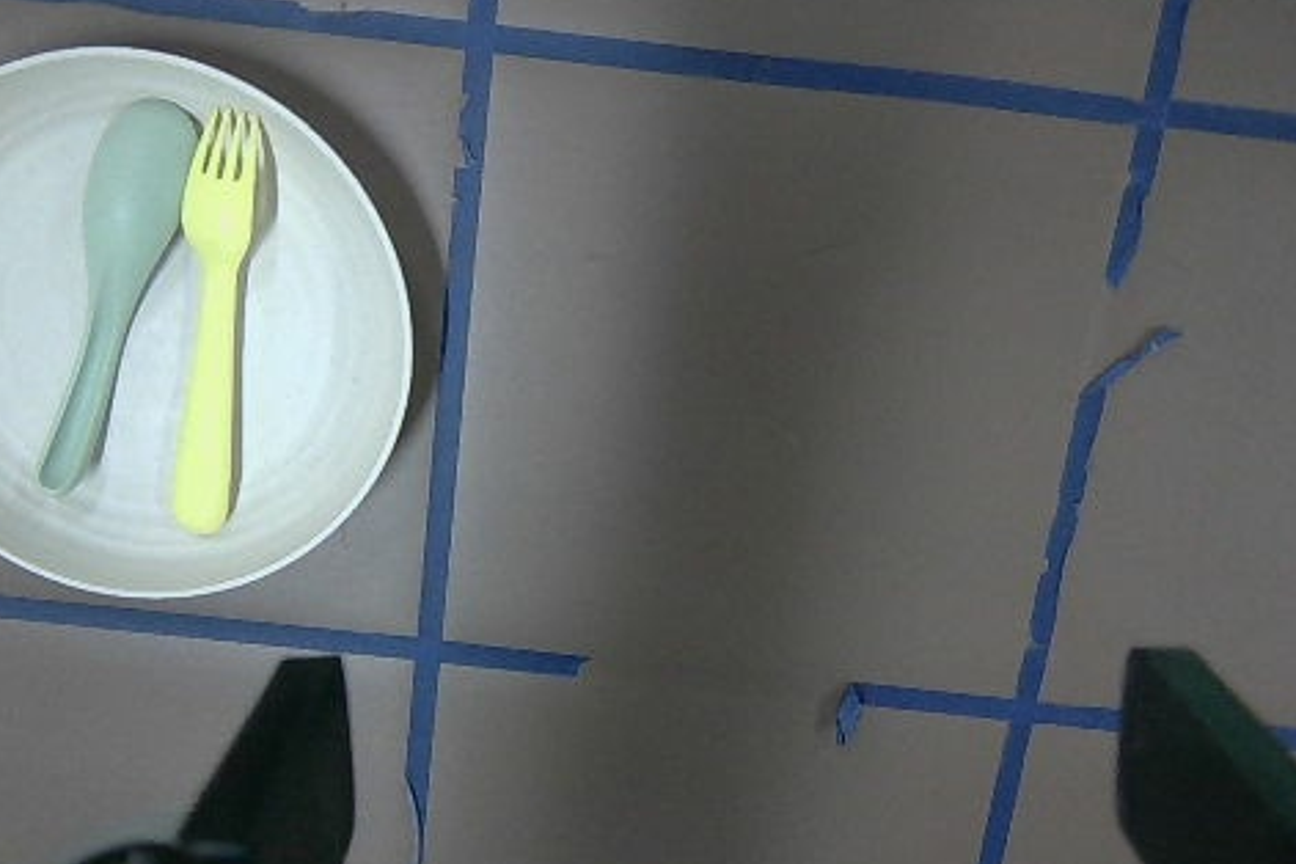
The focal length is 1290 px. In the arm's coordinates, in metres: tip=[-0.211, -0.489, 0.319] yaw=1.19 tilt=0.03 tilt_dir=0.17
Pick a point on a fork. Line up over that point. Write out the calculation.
Fork: at (227, 155)
Where the gripper would land: (676, 278)
Offset right in the picture ≈ -0.154 m
Offset up in the picture ≈ 0.048 m
Picture right, in the arm's axes = (cos(yaw), sin(yaw)) = (cos(1.19), sin(1.19)) = (0.372, 0.928)
Picture up, in the arm's axes = (-sin(yaw), cos(yaw)) = (-0.928, 0.372)
Move = offset right · picture right + offset up · picture up = -0.154 · (0.372, 0.928) + 0.048 · (-0.928, 0.372) = (-0.102, -0.125) m
New position = tip + move = (-0.211, -0.489) + (-0.102, -0.125) = (-0.313, -0.614) m
Distance to move = √((-0.102)² + (-0.125)²) = 0.161 m
Already lined up (within 0.02 m)? 0.161 ≥ 0.02, so no
